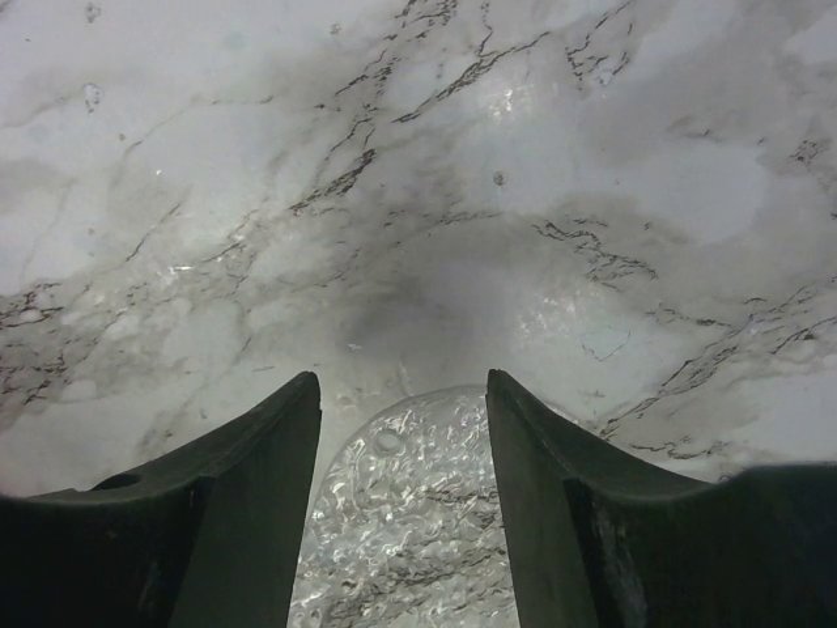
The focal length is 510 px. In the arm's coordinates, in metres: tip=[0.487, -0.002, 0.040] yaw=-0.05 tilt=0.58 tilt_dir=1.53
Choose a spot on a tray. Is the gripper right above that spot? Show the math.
Tray: pixel (407, 525)
Spot straight below the gripper: (405, 356)
Error right in the image ≈ -0.002 m
Error up in the image ≈ -0.068 m
Image right, in the arm's axes = (cos(yaw), sin(yaw)) = (cos(-0.05), sin(-0.05)) = (0.999, -0.050)
Image up, in the arm's axes = (-sin(yaw), cos(yaw)) = (0.050, 0.999)
Move = error right × image right + error up × image up = -0.002 × (0.999, -0.050) + (-0.068) × (0.050, 0.999) = (-0.005, -0.068) m
Goal = tip + move = (0.487, -0.002) + (-0.005, -0.068) = (0.482, -0.070) m
Length of the move = √((-0.005)² + (-0.068)²) = 0.068 m
Lined up (within 0.02 m)? 0.068 ≥ 0.02, so no
